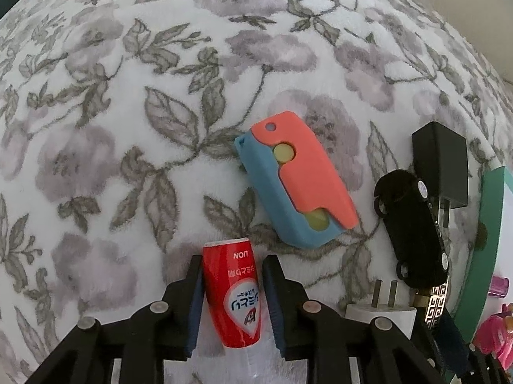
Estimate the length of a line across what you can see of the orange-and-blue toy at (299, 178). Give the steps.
Actual span ~ 4.2 cm
Edges: (259, 199), (331, 162)
Apparent span = sqrt((331 - 259)**2 + (199 - 162)**2) = 81 px
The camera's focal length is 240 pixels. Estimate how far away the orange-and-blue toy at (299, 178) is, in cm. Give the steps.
Distance from the camera = focal length * actual span / apparent span = 240 * 4.2 / 81 = 12.4 cm
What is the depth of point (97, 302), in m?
0.121
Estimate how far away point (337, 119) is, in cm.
14.2
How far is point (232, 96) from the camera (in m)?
0.145
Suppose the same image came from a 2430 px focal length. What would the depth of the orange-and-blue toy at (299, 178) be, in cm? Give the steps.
Distance from the camera = focal length * actual span / apparent span = 2430 * 4.2 / 81 = 126.0 cm
